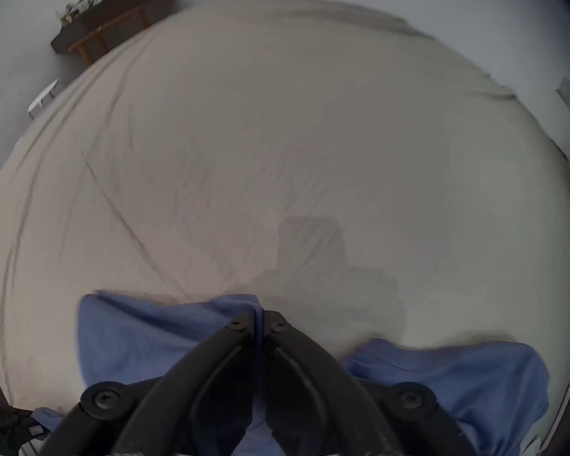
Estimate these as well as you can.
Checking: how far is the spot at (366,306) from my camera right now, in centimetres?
16.7 centimetres
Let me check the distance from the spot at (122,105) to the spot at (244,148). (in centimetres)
29.3 centimetres
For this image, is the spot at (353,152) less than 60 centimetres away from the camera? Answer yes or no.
yes
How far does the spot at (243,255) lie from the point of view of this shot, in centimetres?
18.0 centimetres
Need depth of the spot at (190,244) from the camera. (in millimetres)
182 millimetres
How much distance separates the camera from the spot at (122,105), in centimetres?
27.4 centimetres
